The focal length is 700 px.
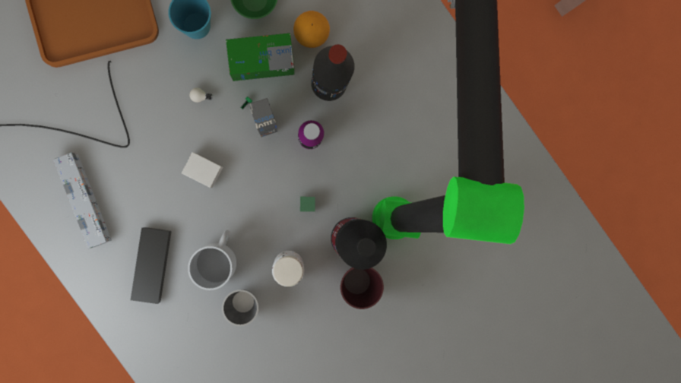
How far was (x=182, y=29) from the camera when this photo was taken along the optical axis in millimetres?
1426

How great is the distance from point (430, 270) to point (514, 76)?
1.098m

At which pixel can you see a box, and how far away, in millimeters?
(202, 170), 1423 millimeters

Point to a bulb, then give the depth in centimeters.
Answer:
[200,95], 143.8 centimeters

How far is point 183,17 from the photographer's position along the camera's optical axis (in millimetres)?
1446

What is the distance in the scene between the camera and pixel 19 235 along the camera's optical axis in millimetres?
2242

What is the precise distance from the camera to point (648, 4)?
2.390 meters

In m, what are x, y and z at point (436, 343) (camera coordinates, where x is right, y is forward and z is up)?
(0.204, 1.491, -0.323)

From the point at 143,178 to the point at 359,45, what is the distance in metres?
0.531

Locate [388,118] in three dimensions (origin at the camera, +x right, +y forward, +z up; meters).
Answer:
(0.101, 1.490, 0.154)

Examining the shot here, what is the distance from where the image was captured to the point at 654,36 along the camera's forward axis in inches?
94.09

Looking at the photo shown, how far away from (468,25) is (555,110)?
1.624m

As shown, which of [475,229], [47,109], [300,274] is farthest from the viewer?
[47,109]

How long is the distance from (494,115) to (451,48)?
73.0 cm

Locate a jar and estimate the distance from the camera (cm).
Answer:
(288, 268), 134.0 cm

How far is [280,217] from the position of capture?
1472mm

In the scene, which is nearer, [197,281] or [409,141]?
[197,281]

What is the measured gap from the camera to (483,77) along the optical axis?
0.819m

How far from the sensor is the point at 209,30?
1.462 metres

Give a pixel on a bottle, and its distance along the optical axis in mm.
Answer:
(332, 72), 1256 mm

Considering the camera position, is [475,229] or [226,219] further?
[226,219]
